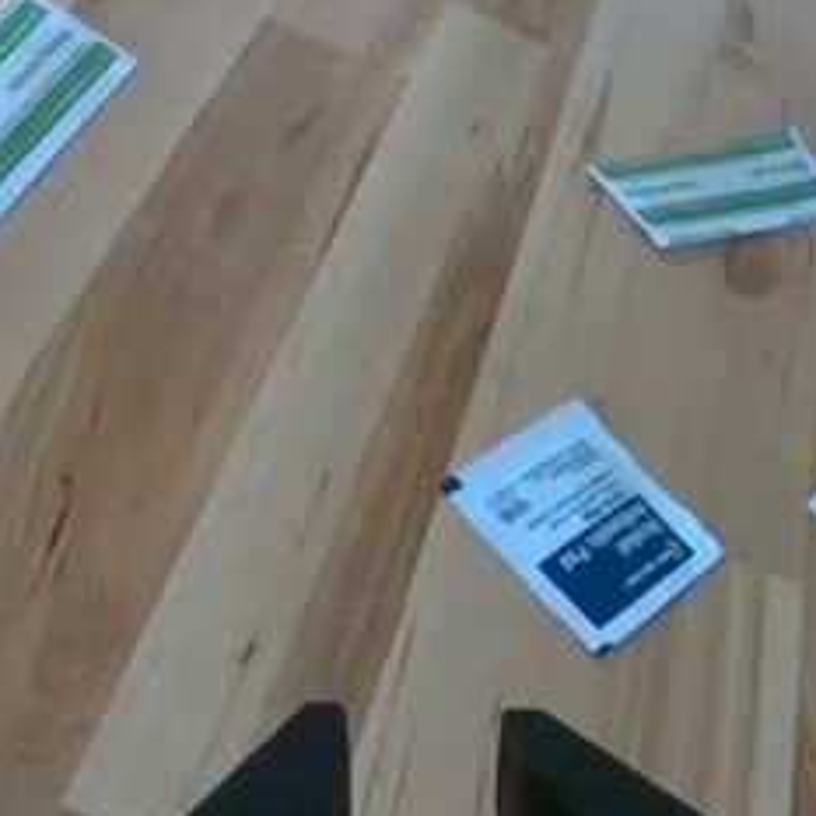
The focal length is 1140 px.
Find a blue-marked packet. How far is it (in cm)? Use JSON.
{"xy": [562, 502], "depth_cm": 25.3}
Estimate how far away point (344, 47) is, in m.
0.318
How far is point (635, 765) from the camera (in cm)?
22.3
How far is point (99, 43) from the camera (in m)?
0.288
